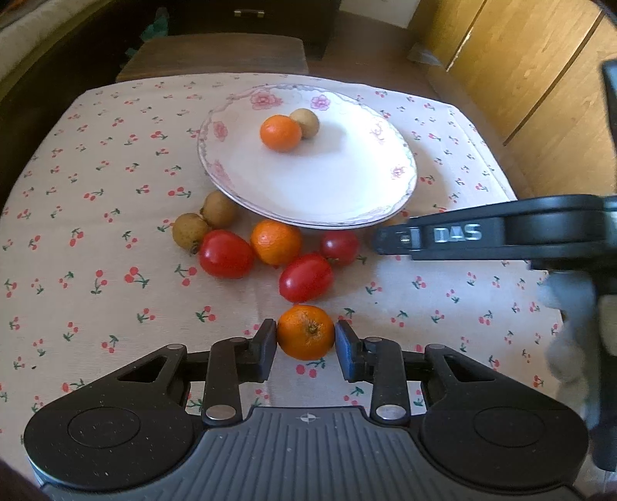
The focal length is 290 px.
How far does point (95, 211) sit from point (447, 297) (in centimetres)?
29.5

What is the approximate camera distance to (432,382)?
0.263 ft

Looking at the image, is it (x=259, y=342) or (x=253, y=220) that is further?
(x=253, y=220)

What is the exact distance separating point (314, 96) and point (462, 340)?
0.889 feet

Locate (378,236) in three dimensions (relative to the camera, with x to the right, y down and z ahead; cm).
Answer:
(4.7, -1.7, 19.0)

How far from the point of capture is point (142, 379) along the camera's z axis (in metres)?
0.075

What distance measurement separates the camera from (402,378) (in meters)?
0.075

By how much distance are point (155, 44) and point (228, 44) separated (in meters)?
0.129

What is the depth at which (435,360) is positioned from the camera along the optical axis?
85 millimetres

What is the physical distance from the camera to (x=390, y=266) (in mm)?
217

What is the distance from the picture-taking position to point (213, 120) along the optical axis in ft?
0.709

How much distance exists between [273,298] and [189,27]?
0.936 meters

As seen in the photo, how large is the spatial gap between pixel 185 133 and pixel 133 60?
0.763ft

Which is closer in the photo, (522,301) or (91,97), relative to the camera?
(522,301)

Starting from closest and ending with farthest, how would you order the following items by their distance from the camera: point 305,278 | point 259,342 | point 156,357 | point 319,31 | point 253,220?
point 156,357
point 259,342
point 305,278
point 253,220
point 319,31

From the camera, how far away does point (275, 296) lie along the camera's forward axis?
7.41 inches

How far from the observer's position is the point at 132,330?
15.5 centimetres

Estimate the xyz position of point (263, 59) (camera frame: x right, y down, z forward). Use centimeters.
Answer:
(-6.3, -28.7, 33.4)

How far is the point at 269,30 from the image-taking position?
69.8 centimetres

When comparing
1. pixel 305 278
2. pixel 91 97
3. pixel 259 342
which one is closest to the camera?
pixel 259 342

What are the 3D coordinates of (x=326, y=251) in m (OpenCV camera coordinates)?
(0.013, -0.006, 0.193)

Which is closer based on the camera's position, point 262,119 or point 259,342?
point 259,342

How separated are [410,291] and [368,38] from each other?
1.337 m
